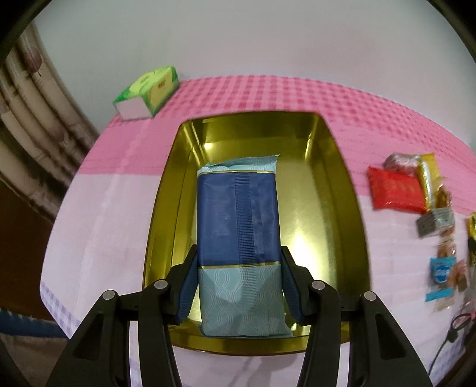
Question: From the camera, which is not to the left of the other, the green tissue pack at (147, 89) or the blue snack pack at (238, 214)?
Answer: The blue snack pack

Question: To touch the blue snack pack at (238, 214) and then the green tissue pack at (147, 89), should the gripper travel to the left or right?
Answer: Left

